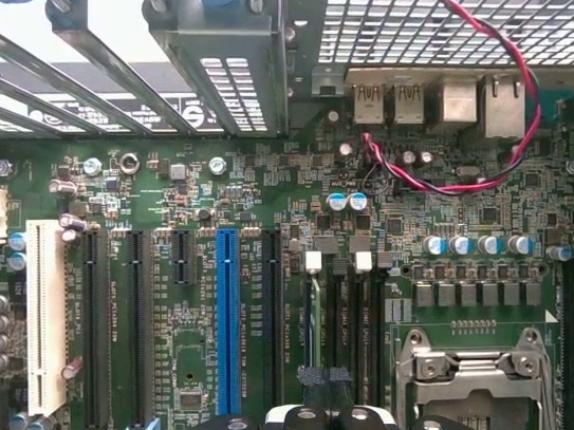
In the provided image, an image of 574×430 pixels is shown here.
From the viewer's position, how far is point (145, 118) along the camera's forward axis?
17.4cm

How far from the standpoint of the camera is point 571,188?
0.198m

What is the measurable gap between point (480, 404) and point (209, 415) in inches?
5.12

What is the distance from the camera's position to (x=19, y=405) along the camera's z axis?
0.196m

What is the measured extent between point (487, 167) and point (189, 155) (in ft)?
0.472

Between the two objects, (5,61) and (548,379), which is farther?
(548,379)

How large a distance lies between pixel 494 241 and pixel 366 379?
8.9 cm

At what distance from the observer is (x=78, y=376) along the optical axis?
19.8cm

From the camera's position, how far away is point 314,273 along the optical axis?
7.26 inches

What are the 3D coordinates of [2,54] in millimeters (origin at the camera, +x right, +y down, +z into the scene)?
(-71, -40, 107)

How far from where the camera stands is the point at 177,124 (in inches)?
7.05

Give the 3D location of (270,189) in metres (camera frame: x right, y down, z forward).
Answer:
(-0.008, -0.012, 0.200)

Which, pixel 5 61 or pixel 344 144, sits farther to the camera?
pixel 344 144

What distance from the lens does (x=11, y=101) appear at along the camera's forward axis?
0.147 m

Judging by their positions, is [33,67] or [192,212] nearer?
[33,67]

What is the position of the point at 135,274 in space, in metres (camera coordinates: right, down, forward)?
(-0.069, 0.027, 0.192)

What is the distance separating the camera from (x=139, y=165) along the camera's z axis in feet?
0.659

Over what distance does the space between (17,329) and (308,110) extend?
17.2 centimetres

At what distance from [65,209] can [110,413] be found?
3.92 inches

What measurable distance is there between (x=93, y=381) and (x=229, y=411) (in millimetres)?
64

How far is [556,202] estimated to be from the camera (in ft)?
0.648
